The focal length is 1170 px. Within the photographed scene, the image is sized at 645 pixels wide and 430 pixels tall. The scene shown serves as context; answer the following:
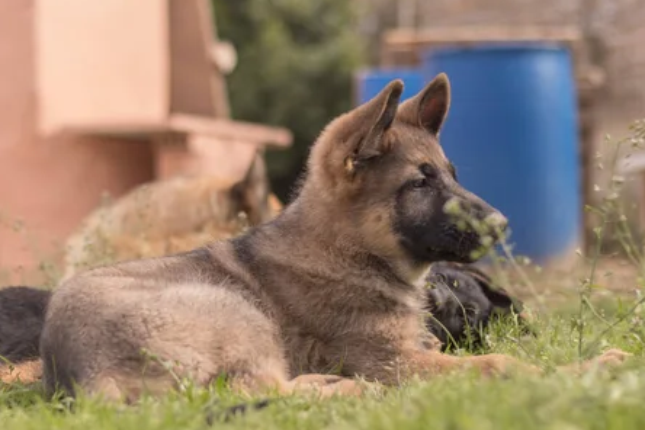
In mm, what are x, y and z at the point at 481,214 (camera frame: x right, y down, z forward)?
(612, -3, 4530)

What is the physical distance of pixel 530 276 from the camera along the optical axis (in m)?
8.75

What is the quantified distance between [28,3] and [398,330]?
696 cm

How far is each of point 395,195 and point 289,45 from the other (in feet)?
63.6

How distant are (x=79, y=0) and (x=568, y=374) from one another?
28.2 feet

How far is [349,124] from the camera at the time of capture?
189 inches

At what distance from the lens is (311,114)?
23265 mm

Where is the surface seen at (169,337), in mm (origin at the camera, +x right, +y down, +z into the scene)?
(-543, 435, 4147)

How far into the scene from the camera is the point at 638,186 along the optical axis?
1338 centimetres

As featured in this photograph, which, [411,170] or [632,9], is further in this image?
[632,9]

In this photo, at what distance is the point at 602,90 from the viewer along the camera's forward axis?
14.1 m

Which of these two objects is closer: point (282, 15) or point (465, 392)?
point (465, 392)

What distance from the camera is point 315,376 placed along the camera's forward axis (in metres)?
4.41

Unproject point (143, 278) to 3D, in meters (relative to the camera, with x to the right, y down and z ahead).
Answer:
(-0.68, 0.24, 4.46)

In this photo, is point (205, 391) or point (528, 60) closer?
point (205, 391)

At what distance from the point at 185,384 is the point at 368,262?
3.78 feet

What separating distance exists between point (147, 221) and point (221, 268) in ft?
11.1

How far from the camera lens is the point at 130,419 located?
3.42 meters

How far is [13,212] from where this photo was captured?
1057cm

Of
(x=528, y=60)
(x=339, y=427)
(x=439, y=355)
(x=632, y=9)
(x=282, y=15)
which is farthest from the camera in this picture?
(x=282, y=15)

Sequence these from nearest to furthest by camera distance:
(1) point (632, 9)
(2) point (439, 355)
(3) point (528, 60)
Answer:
(2) point (439, 355) → (3) point (528, 60) → (1) point (632, 9)

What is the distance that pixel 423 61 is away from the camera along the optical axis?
10672 mm

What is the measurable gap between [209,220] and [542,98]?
3.32 m
